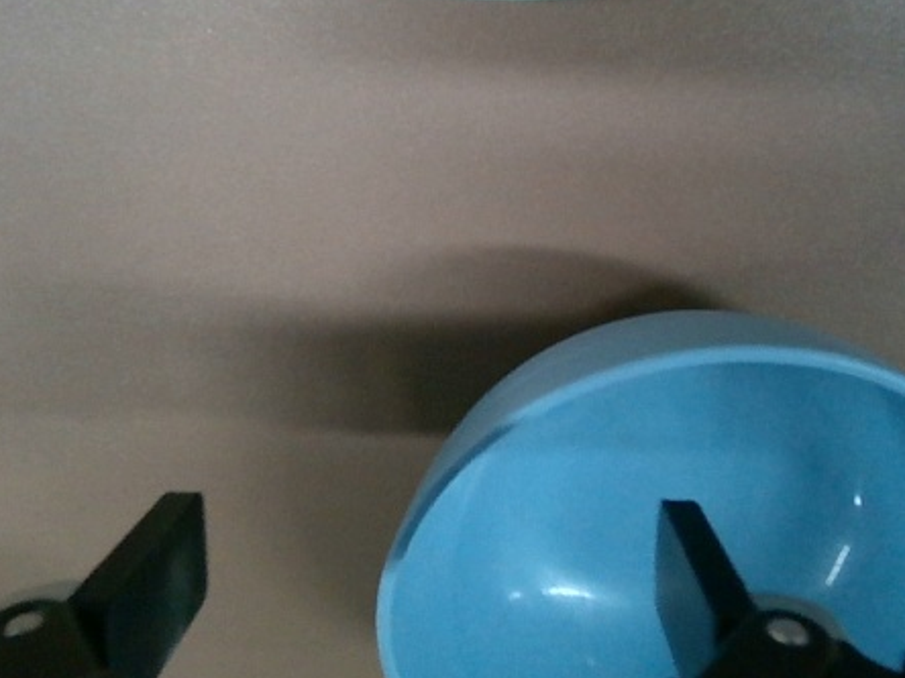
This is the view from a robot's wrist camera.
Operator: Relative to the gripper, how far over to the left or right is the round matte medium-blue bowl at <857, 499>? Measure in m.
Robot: right 0.105
